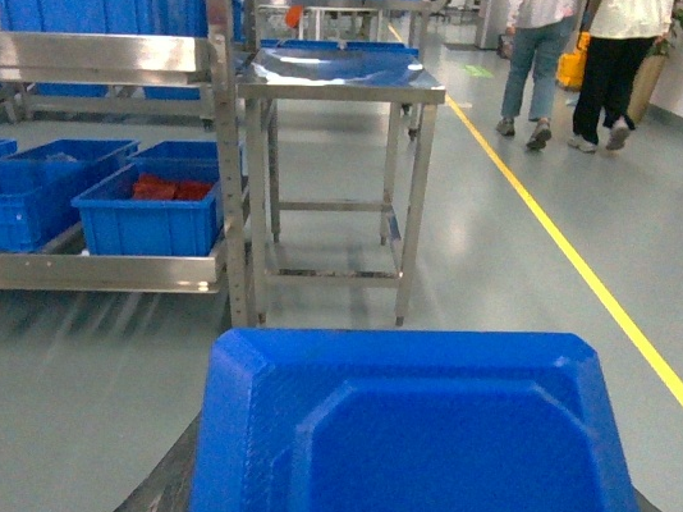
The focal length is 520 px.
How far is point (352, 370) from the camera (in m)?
0.066
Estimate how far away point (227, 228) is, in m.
1.465
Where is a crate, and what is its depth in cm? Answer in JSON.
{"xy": [122, 227], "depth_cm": 135.7}
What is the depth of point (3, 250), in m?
1.400
